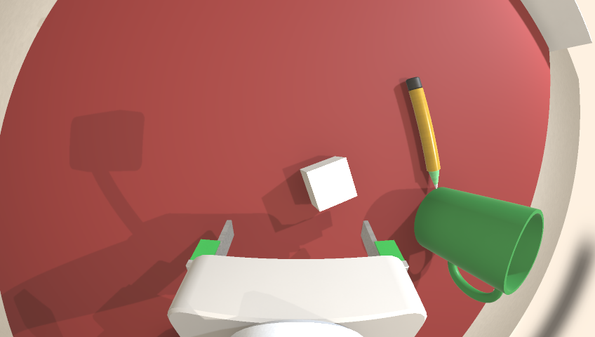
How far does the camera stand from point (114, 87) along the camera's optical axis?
145 millimetres

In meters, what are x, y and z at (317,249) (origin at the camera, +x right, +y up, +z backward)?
(0.017, -0.069, -0.189)

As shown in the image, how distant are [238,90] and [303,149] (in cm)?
6.8

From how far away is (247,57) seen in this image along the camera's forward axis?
0.165 metres

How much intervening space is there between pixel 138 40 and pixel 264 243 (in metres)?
0.205

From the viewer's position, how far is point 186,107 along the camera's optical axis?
0.525 ft

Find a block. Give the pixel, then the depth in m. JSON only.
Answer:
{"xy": [328, 182], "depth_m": 0.161}

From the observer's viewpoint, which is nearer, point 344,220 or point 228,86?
point 228,86

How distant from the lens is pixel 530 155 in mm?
251

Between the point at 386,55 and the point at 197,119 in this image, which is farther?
the point at 386,55

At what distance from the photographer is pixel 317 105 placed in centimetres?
17.9

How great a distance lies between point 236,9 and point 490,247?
266 millimetres

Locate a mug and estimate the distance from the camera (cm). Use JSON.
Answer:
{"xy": [480, 239], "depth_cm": 12.6}

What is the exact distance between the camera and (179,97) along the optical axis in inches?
6.22

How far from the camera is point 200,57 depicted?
15.8 centimetres

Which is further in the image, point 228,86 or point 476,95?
point 476,95

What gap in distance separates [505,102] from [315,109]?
288mm

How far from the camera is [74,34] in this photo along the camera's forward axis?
0.415ft

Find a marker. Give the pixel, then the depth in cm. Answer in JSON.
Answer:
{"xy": [424, 128], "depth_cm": 18.6}

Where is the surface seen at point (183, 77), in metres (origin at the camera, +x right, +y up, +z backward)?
(-0.089, 0.071, -0.157)
